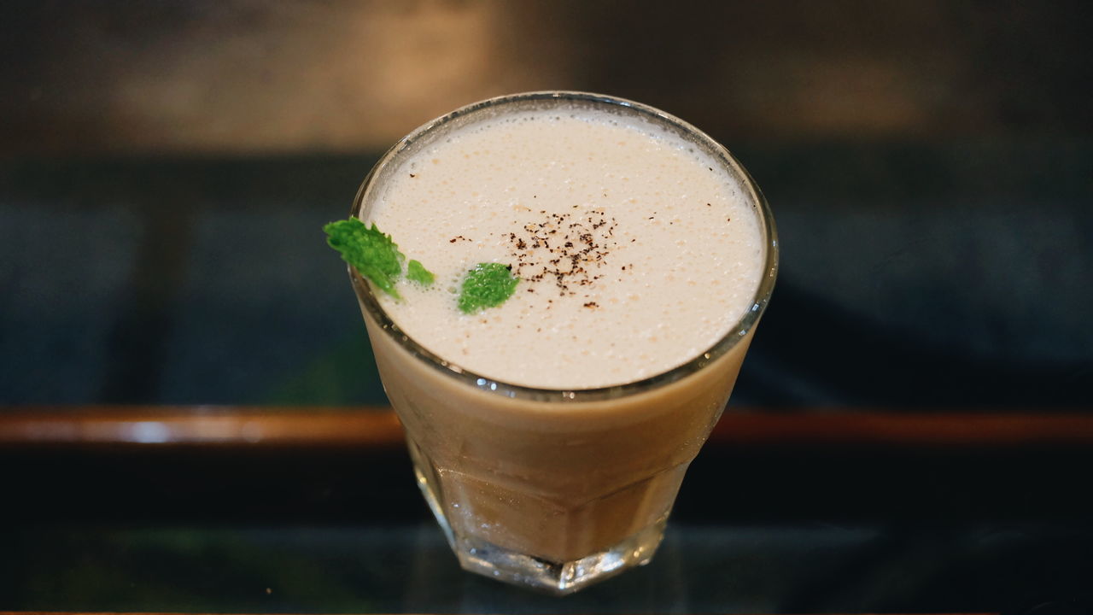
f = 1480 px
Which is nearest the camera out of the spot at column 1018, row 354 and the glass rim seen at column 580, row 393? the glass rim seen at column 580, row 393
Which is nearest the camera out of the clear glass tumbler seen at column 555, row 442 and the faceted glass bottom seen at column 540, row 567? the clear glass tumbler
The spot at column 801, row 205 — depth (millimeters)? roughly 483 mm
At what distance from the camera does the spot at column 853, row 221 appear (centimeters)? roughly 47.6 cm
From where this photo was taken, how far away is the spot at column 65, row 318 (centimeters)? roughly 44.5 cm
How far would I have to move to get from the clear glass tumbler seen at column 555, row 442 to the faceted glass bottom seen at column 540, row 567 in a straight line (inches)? roughly 3.1 in
